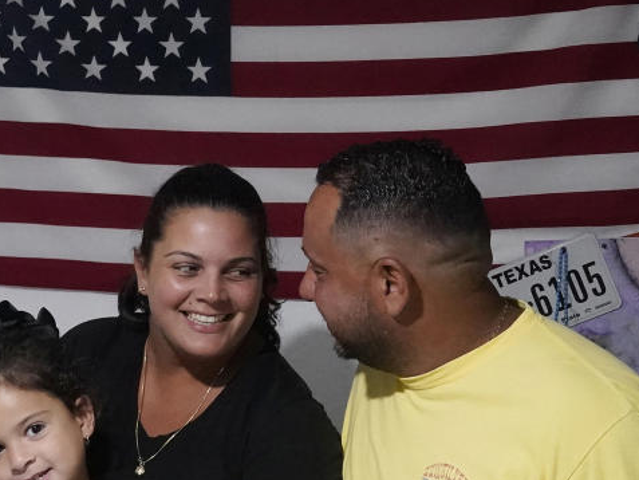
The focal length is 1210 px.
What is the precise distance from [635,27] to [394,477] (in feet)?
4.76

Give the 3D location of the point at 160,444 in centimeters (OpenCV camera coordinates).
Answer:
(-29, 37, 220)

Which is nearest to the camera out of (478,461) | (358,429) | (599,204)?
(478,461)

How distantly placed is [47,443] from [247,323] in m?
0.40

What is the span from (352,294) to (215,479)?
0.46 meters

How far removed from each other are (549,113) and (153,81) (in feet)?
3.30

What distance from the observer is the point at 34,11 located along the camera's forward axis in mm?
3173

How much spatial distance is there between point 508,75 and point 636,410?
1.42m

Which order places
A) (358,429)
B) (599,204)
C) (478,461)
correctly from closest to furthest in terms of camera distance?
(478,461) < (358,429) < (599,204)

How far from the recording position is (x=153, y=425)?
7.36ft

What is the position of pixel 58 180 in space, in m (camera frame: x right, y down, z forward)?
(-0.68, -0.16, 3.20)

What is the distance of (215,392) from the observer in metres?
2.22

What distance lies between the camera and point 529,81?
9.60 feet

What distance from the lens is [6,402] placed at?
215 centimetres

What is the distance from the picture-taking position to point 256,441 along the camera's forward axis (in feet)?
6.90

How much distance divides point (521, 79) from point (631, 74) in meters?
0.26

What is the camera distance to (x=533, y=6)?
2.91 meters

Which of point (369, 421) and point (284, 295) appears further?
point (284, 295)

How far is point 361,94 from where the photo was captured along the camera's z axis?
9.96 ft

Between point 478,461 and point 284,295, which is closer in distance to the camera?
point 478,461

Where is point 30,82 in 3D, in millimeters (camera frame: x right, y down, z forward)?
(-753, -410, 3192)

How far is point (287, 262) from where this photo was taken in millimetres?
3084
